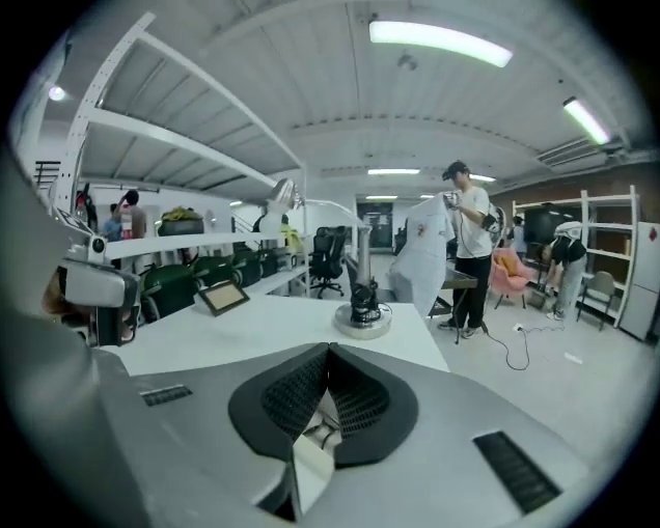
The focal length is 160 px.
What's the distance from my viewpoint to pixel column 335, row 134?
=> 213.3cm
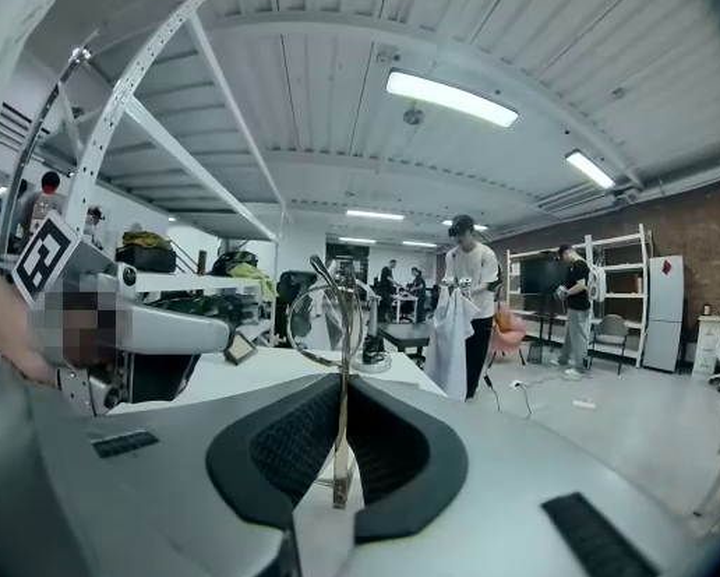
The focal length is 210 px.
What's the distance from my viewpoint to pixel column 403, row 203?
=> 432.5cm
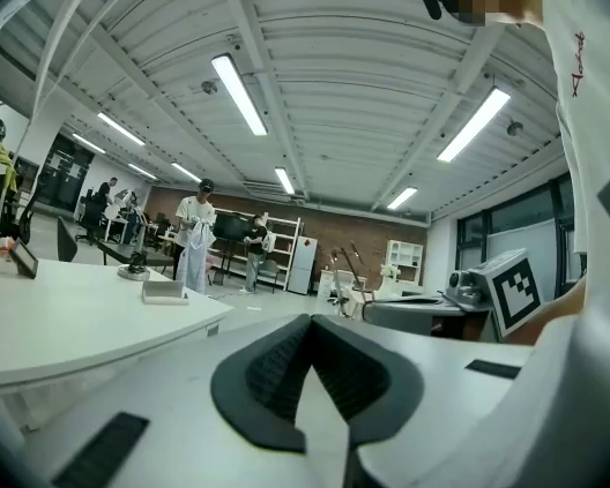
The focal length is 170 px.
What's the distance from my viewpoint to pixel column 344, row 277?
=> 412.8cm
